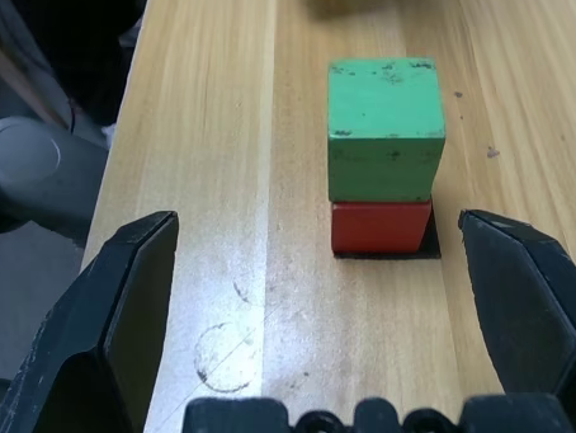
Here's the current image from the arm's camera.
The depth gap between the point at (504, 306) and the farther point at (354, 302) is 121 mm.
The depth gap between the point at (327, 368) and the farther point at (464, 169) is 48 mm.
The distance from the camera to the point at (270, 311) is 222 mm.
